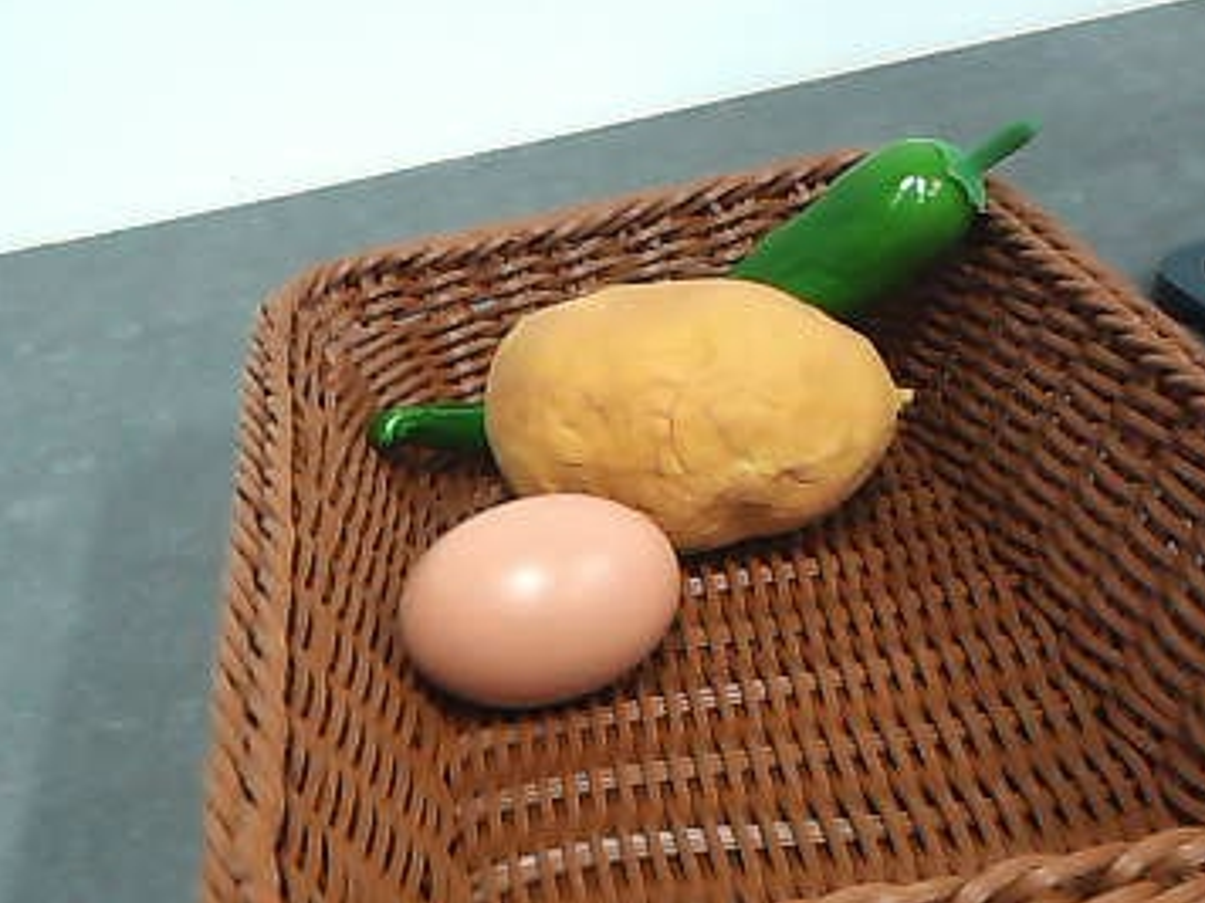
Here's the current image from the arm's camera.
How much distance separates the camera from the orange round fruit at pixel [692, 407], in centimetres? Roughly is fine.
That's 33 centimetres.
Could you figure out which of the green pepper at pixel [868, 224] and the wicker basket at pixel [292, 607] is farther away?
I'd go with the green pepper.
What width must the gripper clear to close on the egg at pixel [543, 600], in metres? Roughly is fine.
0.04 metres
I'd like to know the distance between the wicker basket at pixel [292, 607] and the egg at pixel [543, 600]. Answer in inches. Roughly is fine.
Around 2 inches.
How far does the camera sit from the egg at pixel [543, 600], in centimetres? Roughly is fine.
Its depth is about 31 centimetres.
